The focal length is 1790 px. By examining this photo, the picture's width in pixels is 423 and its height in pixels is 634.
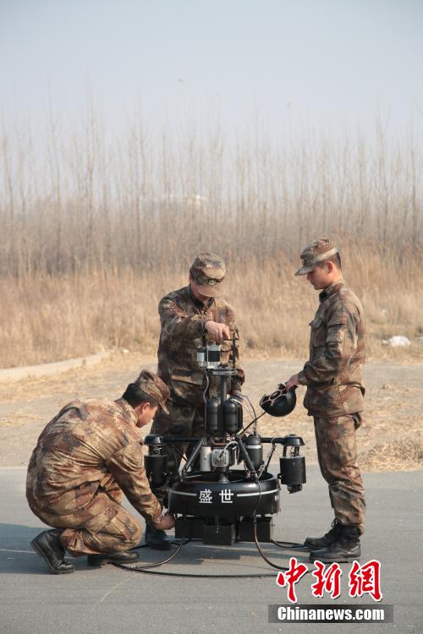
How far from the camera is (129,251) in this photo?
175 feet

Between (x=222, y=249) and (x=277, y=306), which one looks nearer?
(x=277, y=306)

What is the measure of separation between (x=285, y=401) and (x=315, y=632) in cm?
262

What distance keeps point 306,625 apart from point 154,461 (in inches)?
113

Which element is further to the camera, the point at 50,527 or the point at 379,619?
the point at 50,527

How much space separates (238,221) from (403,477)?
3651 centimetres

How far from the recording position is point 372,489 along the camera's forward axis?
55.1 feet

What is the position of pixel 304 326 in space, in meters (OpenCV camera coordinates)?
(1.94, 0.20, 37.44)

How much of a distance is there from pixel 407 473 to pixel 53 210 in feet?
121

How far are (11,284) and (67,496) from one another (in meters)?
33.7

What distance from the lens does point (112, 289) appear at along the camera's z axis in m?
43.9

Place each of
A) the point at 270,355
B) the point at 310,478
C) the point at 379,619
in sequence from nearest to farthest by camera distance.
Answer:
the point at 379,619 → the point at 310,478 → the point at 270,355

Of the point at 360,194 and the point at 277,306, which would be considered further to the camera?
the point at 360,194

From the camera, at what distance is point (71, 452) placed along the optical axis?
11633mm

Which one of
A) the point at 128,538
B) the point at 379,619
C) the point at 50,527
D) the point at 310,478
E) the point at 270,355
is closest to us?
the point at 379,619

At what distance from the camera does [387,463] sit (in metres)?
19.1

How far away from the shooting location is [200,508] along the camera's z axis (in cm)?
1154

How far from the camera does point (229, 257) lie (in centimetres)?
5097

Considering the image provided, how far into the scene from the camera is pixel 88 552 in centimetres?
1185

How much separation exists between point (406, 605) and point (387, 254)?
37.1m

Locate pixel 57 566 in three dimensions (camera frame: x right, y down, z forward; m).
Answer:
(-1.00, 1.62, 11.64)

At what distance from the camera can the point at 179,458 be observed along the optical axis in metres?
13.2

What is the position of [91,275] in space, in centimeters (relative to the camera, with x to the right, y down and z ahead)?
(-319, -111, 4769)
